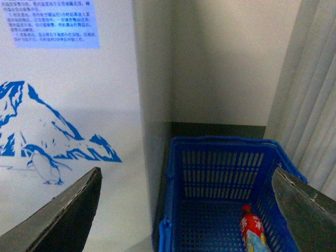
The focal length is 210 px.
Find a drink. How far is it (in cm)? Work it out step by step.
Pixel: (253, 231)
Edge pixels: (241, 232), (263, 226)
Span in pixels = sqrt((263 - 241)^2 + (232 - 226)^2) = 23 px
Real span: about 6.4 cm
Distance = focal length * real span / span in pixels = 210 * 6.4 / 23 = 58.4 cm
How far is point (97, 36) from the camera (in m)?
0.24
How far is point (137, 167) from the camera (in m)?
0.35
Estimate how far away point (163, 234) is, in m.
0.41
